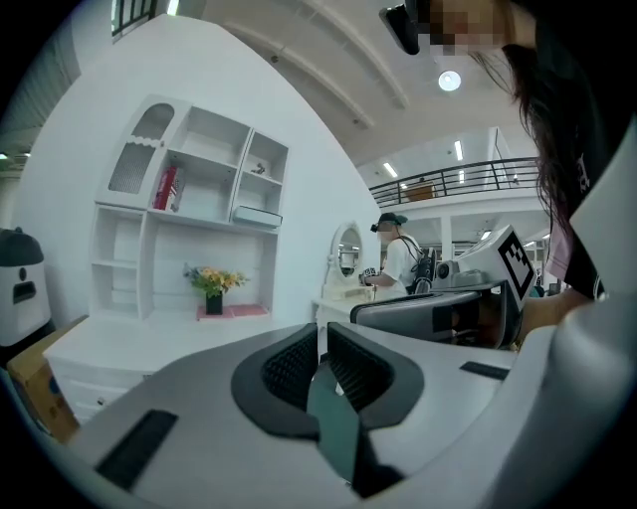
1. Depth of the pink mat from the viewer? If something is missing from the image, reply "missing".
0.77 m.
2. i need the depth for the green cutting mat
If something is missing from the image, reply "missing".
missing
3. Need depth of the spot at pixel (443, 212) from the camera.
3.02 m.
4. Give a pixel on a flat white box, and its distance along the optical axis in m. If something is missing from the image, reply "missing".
(258, 216), 0.73 m
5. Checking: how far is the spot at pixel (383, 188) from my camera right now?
4.44 m.
